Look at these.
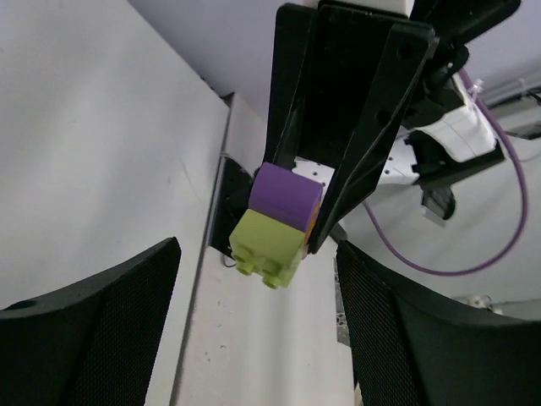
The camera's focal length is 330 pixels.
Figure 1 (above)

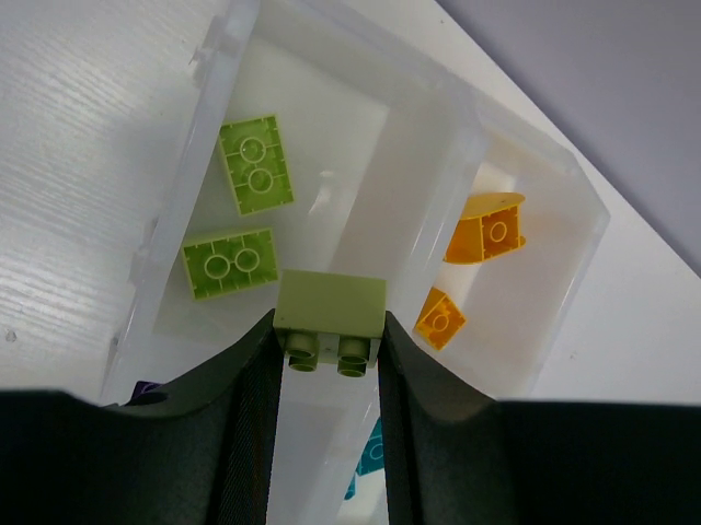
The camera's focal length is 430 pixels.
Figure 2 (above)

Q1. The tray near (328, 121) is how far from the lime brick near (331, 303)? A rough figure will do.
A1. 6 inches.

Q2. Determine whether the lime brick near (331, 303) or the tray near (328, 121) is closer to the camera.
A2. The lime brick.

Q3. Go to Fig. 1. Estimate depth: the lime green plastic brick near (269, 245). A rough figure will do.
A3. 6 inches.

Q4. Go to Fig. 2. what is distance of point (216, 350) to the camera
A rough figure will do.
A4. 10 inches.

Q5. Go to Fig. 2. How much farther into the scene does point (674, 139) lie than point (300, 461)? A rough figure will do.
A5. 2 inches.

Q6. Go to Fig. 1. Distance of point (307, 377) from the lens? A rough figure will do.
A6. 28 inches.

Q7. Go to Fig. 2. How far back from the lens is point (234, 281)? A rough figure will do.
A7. 9 inches.

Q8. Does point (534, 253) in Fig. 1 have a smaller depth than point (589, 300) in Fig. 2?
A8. Nope.

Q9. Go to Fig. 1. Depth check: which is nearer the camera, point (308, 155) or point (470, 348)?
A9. Point (470, 348).

